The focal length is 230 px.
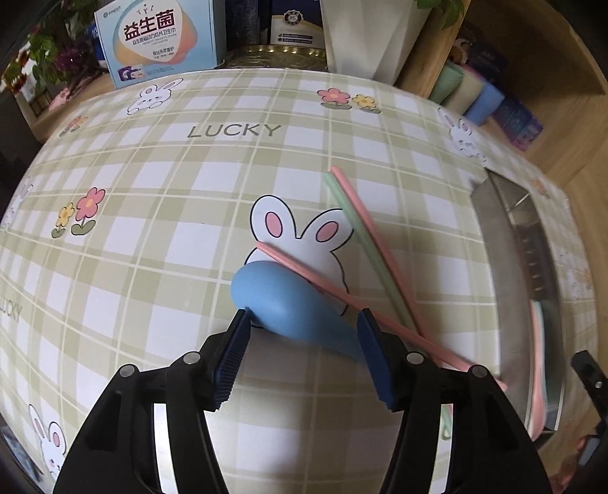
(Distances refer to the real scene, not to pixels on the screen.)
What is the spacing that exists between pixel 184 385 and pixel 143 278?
0.331ft

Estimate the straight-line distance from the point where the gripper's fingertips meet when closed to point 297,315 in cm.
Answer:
1.4

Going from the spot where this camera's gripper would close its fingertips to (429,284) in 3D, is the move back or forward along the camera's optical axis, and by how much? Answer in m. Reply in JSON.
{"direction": "forward", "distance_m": 0.022}

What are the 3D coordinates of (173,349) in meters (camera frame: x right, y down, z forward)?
(-0.078, 0.058, 0.117)

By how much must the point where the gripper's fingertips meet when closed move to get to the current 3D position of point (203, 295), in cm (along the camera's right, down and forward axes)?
(-6.0, -0.9, 0.3)

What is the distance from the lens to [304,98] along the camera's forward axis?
0.772 ft

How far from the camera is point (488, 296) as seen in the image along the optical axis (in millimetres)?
154

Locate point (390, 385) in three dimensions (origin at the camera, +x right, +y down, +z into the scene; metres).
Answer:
(0.028, 0.043, 0.063)

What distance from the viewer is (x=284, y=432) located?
105mm

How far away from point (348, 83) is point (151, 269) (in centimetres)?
32.6

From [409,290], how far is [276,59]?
1.561 ft

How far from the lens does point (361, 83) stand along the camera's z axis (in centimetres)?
26.3

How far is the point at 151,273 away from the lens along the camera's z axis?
0.441 ft

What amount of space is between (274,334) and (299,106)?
23.1 cm

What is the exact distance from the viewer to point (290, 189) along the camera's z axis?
0.17 m

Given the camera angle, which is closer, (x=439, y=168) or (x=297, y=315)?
(x=297, y=315)

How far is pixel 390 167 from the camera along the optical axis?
0.20m

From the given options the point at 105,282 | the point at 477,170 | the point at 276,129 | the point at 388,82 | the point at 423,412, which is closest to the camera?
the point at 423,412

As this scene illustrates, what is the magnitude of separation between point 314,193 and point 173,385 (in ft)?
0.50

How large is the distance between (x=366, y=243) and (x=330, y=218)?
3.2 centimetres

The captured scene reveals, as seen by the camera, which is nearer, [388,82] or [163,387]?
[163,387]

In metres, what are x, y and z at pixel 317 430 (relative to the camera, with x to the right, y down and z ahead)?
(0.009, 0.103, 0.107)

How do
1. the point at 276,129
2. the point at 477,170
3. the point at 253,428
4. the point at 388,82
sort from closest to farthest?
1. the point at 253,428
2. the point at 276,129
3. the point at 477,170
4. the point at 388,82

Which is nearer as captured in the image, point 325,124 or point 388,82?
point 325,124

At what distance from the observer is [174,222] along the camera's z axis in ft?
0.50

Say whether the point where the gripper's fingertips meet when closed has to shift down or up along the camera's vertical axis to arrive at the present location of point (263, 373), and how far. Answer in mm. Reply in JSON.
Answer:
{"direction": "down", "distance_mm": 33}

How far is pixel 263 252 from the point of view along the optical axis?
0.15m
